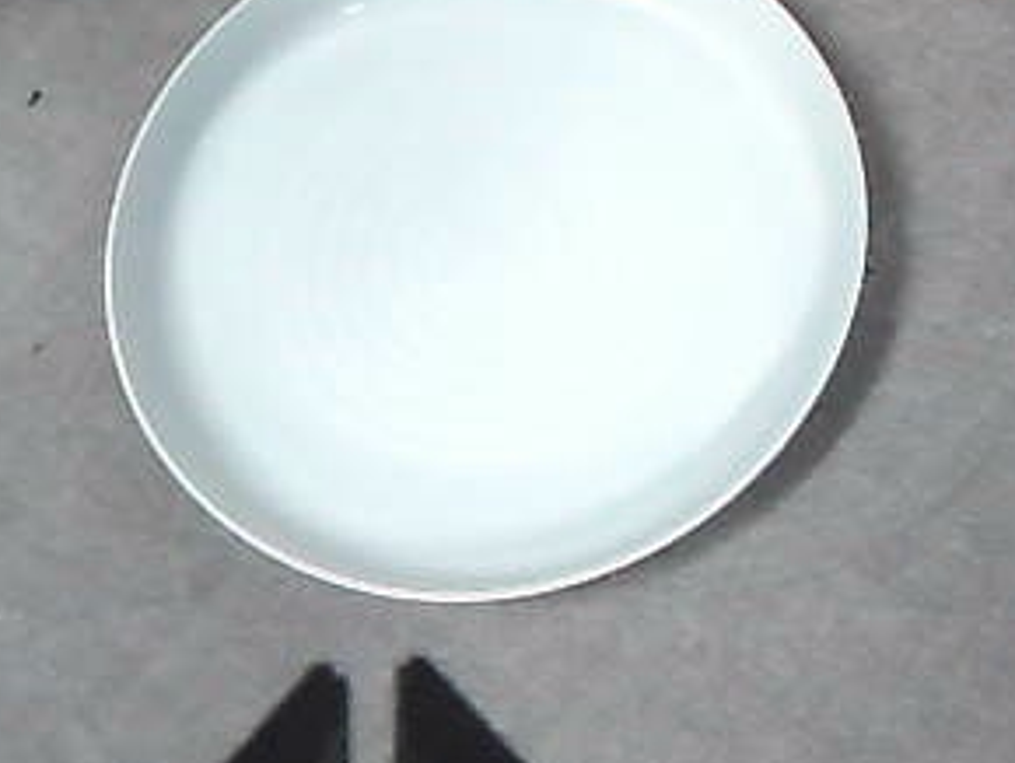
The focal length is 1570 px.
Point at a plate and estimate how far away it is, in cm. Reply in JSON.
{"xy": [488, 253], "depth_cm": 39.3}
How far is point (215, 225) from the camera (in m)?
0.413
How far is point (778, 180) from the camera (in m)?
0.378
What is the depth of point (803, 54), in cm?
37.7
